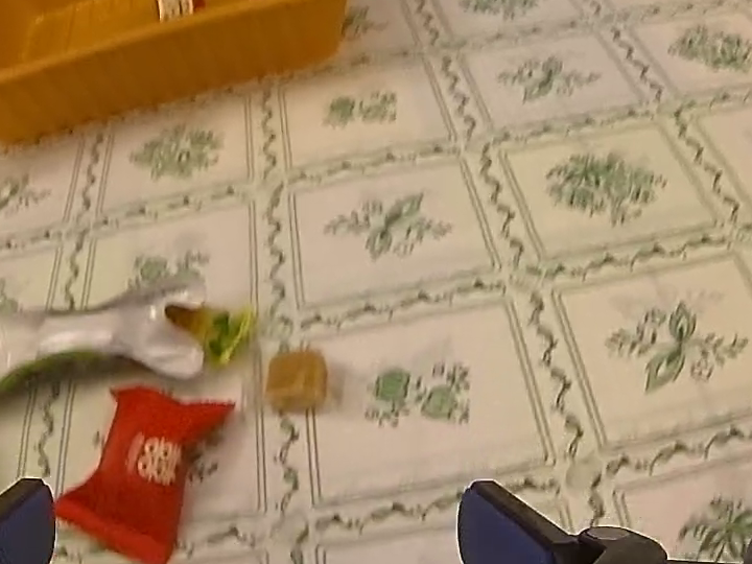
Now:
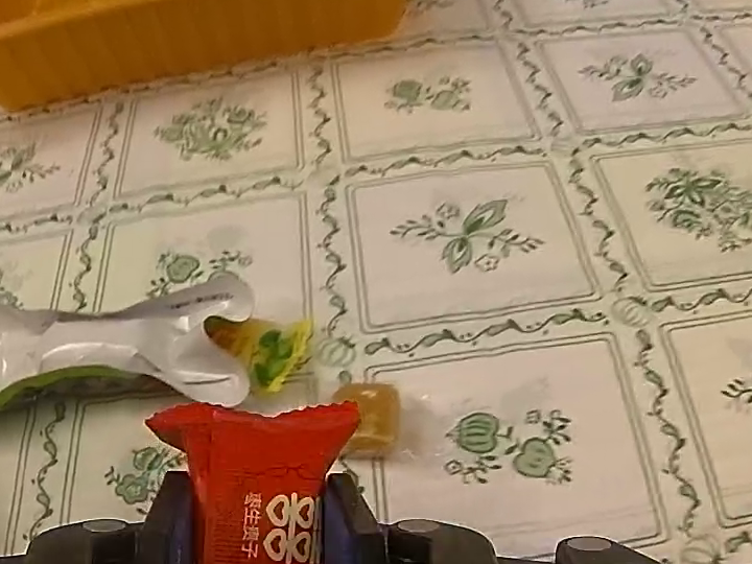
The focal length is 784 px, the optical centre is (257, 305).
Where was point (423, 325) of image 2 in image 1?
[349, 302]
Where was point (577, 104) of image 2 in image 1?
[490, 107]
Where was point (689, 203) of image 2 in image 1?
[586, 184]
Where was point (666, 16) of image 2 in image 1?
[579, 19]
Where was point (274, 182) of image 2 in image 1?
[228, 192]
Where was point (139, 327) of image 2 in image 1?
[114, 317]
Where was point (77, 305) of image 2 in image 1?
[68, 305]
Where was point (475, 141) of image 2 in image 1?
[399, 146]
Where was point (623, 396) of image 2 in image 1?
[516, 349]
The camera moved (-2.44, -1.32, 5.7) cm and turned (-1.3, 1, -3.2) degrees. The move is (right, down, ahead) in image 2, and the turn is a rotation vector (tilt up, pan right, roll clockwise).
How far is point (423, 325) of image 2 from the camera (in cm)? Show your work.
In image 1: (349, 302)
Lens distortion: small
With the camera's turn undone = (349, 302) rotated by (1.3, -1, 3.2) degrees = (336, 289)
Disparity in x = 336 - 423 = -87 px
Pixels from centre = 336 - 257 = 79 px
Depth = (focal length * move right - pixels from centre * move ahead) / disparity = (784 * (-2.44) - 79 * 5.7) / (-87) = (-1912.96 - 450.3) / (-87) = -2363.26 / (-87) = 27.2 cm
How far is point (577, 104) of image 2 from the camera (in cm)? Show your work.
In image 1: (490, 107)
Lens distortion: too large to triangulate
Depth by eye ~ 31.5 cm
